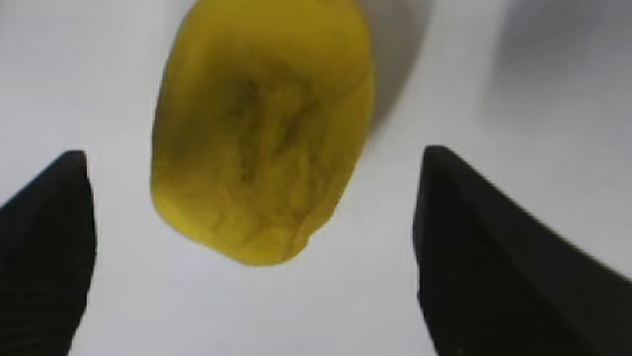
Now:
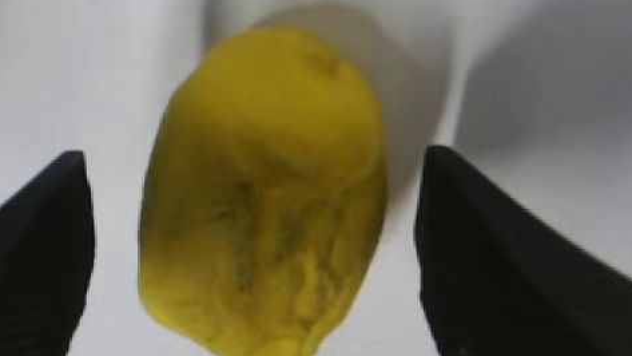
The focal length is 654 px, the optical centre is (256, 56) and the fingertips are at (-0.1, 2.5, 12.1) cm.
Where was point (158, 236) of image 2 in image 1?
[171, 134]
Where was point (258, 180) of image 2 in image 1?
[263, 81]
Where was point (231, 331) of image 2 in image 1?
[233, 218]
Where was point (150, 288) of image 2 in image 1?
[162, 184]
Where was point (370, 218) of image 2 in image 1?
[358, 119]
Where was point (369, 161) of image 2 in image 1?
[358, 68]
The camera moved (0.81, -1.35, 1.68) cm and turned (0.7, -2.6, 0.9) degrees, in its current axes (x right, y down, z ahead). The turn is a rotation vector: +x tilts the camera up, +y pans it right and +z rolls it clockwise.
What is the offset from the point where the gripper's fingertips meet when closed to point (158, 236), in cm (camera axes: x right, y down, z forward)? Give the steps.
Match in image 1: (171, 134)
Lens distortion: small
With the camera's turn undone = (171, 134) rotated by (-0.7, 2.6, -0.9) degrees = (202, 143)
Disparity in y = 143 - 236 = -93 px
Pixels from centre = 143 - 56 = 87 px
Depth = (focal length * move down - pixels from centre * move ahead) / disparity = (654 * (-1.35) - 87 * 1.68) / (-93) = (-882.9 - 146.16) / (-93) = -1029.06 / (-93) = 11.1 cm
Right of the camera = (x - centre x) * depth / focal length = (158 - 256) * 11.1 / 654 = -1.7 cm
Down from the camera = (y - centre y) * depth / focal length = (236 - 56) * 11.1 / 654 = 3.1 cm
Offset = (right, down, depth) - fingertips = (-1.7, 3.1, 11.1) - (-0.1, 2.5, 12.1) = (-1.6, 0.6, -1.0) cm
If I closed now, would that point be between the fingertips? yes
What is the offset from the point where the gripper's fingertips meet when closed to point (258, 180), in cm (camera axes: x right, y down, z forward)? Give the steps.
Match in image 1: (263, 81)
Lens distortion: small
With the camera's turn undone = (263, 81) rotated by (-0.7, 2.6, -0.9) degrees = (293, 89)
Disparity in y = 89 - 180 = -91 px
Pixels from centre = 89 - 56 = 33 px
Depth = (focal length * move down - pixels from centre * move ahead) / disparity = (654 * (-1.35) - 33 * 1.68) / (-91) = (-882.9 - 55.44) / (-91) = -938.34 / (-91) = 10.3 cm
Right of the camera = (x - centre x) * depth / focal length = (258 - 256) * 10.3 / 654 = 0.0 cm
Down from the camera = (y - centre y) * depth / focal length = (180 - 56) * 10.3 / 654 = 2.0 cm
Offset = (right, down, depth) - fingertips = (0.0, 2.0, 10.3) - (-0.1, 2.5, 12.1) = (0.1, -0.5, -1.8) cm
If I closed now, would that point be between the fingertips? maybe
